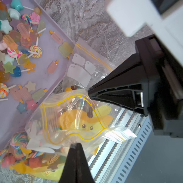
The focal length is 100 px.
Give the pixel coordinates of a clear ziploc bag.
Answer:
(73, 120)

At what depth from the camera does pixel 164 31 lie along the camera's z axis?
2.98 inches

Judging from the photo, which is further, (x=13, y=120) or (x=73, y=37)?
(x=73, y=37)

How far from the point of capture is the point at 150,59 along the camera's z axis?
118 millimetres

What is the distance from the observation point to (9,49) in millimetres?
182

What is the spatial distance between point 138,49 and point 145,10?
67 millimetres

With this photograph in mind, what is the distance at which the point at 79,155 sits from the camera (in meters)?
0.076

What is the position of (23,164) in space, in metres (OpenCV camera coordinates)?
(-0.117, 0.118, 0.163)

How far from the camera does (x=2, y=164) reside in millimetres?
161

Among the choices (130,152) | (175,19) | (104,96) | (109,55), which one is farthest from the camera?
(130,152)

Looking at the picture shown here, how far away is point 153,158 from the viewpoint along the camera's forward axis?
0.361 metres

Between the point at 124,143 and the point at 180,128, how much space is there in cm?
23.2

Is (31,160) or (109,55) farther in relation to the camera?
(109,55)

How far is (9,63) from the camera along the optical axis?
18.0cm

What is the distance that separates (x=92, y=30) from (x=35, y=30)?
0.146 meters

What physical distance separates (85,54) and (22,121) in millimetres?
192

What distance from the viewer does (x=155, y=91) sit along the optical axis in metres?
0.115

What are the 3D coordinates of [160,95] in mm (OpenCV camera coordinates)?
(67, 4, 113)
